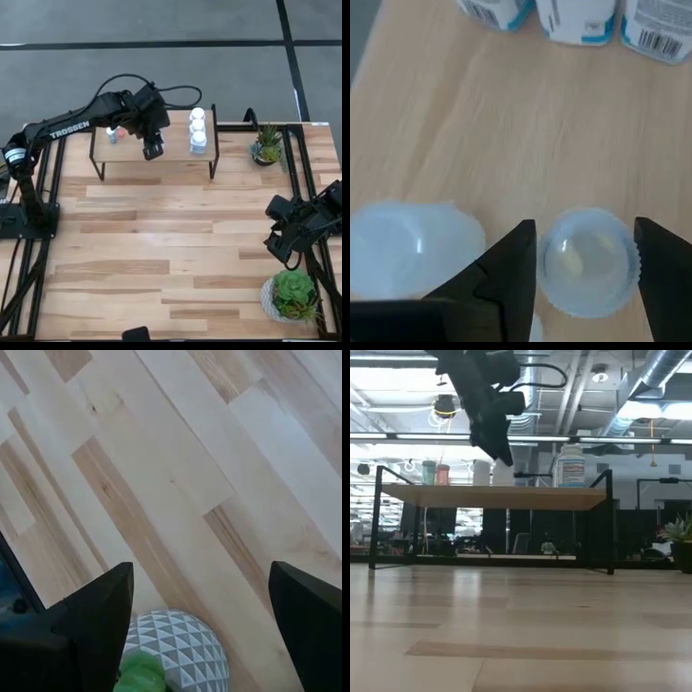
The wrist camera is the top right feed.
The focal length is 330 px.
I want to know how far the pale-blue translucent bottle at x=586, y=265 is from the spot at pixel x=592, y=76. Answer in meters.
0.107 m
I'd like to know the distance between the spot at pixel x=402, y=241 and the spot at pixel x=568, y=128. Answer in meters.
Around 0.094 m.
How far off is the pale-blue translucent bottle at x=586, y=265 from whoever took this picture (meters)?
Close to 0.092 m.
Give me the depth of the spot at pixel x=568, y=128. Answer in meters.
Looks like 0.164 m.
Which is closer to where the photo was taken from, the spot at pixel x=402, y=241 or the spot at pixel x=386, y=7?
It's the spot at pixel x=402, y=241.
